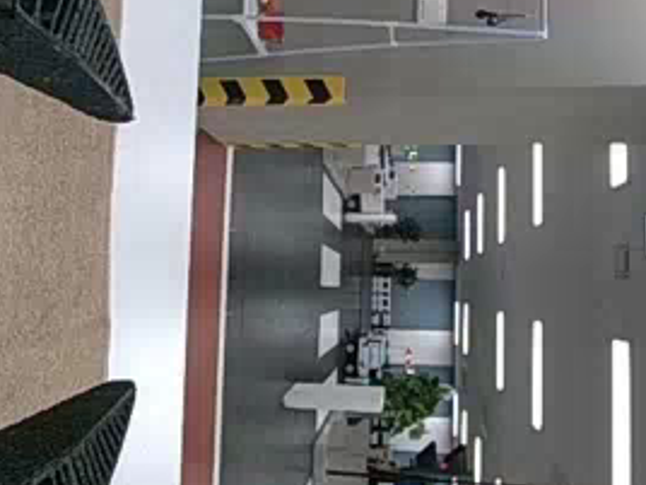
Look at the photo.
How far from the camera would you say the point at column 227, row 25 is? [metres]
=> ~2.28 meters
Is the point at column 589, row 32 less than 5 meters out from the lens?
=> Yes
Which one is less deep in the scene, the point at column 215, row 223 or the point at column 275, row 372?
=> The point at column 215, row 223
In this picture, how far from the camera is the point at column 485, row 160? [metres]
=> ~8.72 meters
